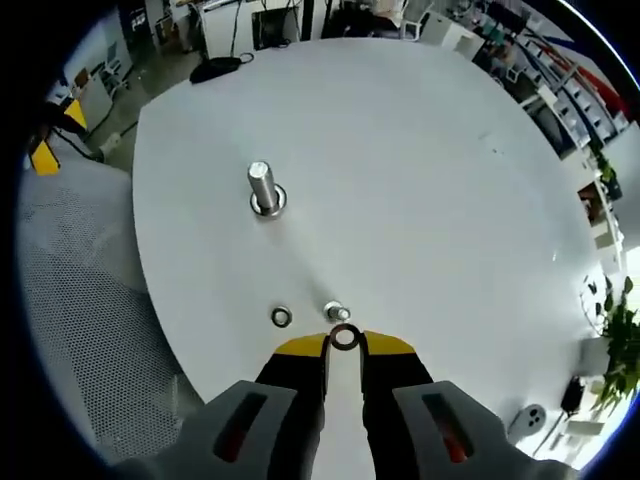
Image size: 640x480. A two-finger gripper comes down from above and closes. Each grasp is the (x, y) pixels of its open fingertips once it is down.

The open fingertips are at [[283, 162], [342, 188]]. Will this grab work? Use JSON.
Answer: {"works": false, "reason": "misses"}

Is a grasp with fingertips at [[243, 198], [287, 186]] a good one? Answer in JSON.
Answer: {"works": true}

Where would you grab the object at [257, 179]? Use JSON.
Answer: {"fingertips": [[243, 197], [286, 181]]}

